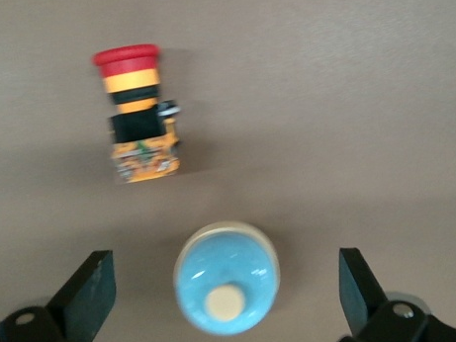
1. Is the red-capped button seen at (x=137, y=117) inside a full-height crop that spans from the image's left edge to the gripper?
Yes.
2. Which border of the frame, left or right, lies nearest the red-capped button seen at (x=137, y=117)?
Left.
